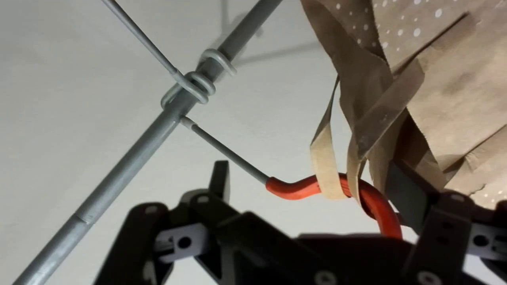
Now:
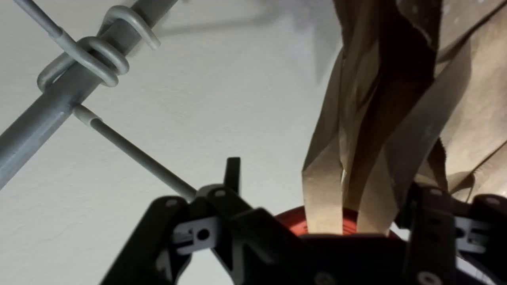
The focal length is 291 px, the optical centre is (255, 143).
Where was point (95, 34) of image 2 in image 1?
[194, 69]
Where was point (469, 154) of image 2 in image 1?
[455, 140]
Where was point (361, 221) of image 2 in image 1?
[348, 177]
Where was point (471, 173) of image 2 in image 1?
[463, 156]
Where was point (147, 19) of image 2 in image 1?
[227, 55]
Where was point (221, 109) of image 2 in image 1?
[287, 120]
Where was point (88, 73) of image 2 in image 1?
[190, 95]
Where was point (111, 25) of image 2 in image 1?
[204, 62]
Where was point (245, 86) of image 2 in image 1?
[309, 100]
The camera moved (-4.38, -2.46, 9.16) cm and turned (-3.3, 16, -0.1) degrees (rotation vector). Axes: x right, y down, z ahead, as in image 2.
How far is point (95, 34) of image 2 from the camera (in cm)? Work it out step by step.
In image 1: (194, 69)
Lens distortion: small
Corrected for the turn = (194, 69) rotated by (3.3, -16, 0.1) degrees = (99, 41)
Parallax in y = 41 - 34 = 7 px, too small to triangulate
Depth ~ 40.6 cm
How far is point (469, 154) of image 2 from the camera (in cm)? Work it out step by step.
In image 1: (455, 140)
Lens distortion: small
Corrected for the turn = (455, 140) rotated by (3.3, -16, 0.1) degrees = (353, 125)
Parallax in x = 353 - 469 = -116 px
Pixels from centre = 353 - 255 = 98 px
Depth = (focal length * move right - pixels from centre * move ahead) / parallax = (291 * (-4.38) - 98 * 9.16) / (-116) = (-1274.58 - 897.68) / (-116) = -2172.26 / (-116) = 18.7 cm
